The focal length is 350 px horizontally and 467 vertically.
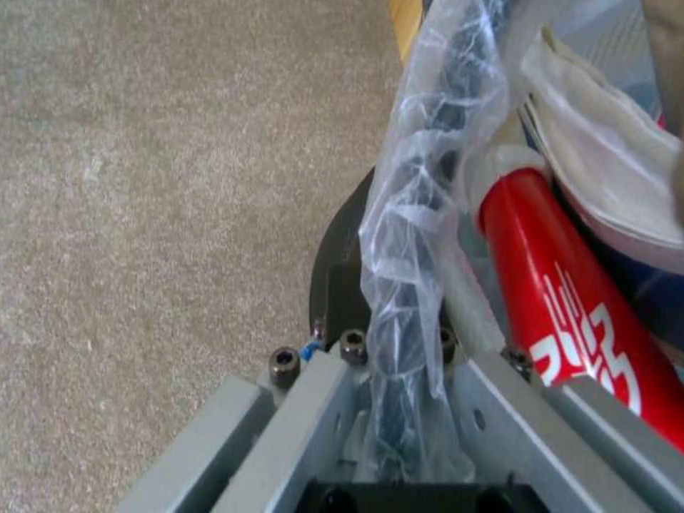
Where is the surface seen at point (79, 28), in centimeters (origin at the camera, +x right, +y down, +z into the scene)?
(-32.9, -21.5, 43.2)

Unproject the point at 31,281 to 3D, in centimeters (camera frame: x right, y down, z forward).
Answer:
(-32.7, 2.0, 36.3)

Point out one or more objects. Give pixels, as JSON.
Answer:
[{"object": "pale slipper", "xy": [600, 143]}, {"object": "red can", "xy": [570, 305]}]

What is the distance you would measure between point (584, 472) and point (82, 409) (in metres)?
0.43

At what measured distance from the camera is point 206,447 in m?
0.07

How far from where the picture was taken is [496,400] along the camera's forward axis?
0.265 ft

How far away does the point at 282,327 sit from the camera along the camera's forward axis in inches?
16.32

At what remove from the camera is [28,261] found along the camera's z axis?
366 mm

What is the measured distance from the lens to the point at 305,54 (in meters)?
0.50

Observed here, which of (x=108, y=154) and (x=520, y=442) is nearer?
(x=520, y=442)

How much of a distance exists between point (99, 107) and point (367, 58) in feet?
1.18

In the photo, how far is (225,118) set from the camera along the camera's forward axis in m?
0.45

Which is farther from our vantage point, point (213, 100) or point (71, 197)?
point (213, 100)

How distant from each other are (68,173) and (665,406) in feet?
1.73

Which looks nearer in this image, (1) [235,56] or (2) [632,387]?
(2) [632,387]

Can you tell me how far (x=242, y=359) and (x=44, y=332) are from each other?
20.1 centimetres

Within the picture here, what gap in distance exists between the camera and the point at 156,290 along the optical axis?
1.279 ft

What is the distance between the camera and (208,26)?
475 mm
